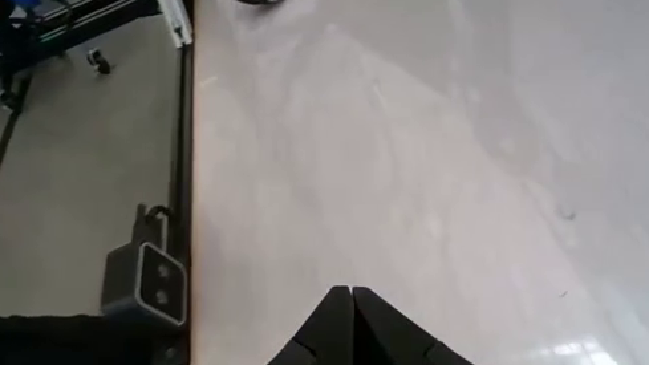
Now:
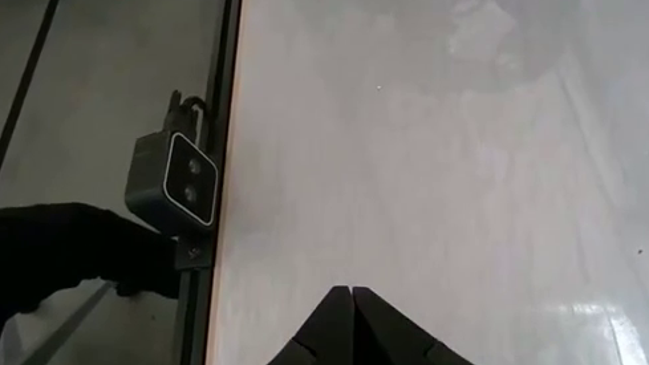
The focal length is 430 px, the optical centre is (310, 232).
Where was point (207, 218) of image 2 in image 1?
[180, 318]
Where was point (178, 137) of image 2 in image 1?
[146, 246]
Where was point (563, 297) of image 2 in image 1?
[510, 345]
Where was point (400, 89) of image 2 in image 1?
[342, 179]
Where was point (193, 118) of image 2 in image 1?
[158, 227]
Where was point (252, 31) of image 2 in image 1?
[206, 142]
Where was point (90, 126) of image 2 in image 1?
[52, 238]
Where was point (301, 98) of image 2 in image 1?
[256, 196]
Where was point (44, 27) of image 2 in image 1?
[1, 148]
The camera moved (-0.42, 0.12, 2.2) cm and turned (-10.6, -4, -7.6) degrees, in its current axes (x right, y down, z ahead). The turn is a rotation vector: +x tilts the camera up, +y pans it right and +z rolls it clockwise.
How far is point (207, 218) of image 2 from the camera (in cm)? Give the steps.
Same point in image 1: (180, 318)
Lens distortion: small
Without the rotation = (180, 318) rotated by (10.6, 4, 7.6) degrees = (209, 221)
Parallax in y = 221 - 218 = 3 px, too small to triangulate
Depth ~ 24.6 cm
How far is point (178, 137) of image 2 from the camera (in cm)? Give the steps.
Same point in image 1: (146, 246)
Lens distortion: small
Without the rotation = (146, 246) rotated by (10.6, 4, 7.6) degrees = (182, 147)
Parallax in y = 147 - 137 = 10 px
Pixels from centre = 147 - 232 = -85 px
Depth = (focal length * move down - pixels from centre * move ahead) / parallax = (430 * 0.12 - (-85) * 2.2) / 10 = (51.6 - (-187)) / 10 = 238.6 / 10 = 23.9 cm
